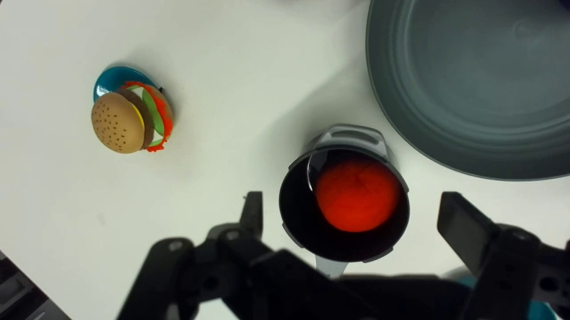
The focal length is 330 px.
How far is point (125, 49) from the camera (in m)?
0.366
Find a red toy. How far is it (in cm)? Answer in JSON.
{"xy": [357, 182], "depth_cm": 27.9}
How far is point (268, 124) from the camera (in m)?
0.358
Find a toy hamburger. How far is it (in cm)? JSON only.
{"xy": [131, 112], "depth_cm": 32.0}
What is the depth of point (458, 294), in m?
0.089
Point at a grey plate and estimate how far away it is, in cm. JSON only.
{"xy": [470, 57], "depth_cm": 28.6}
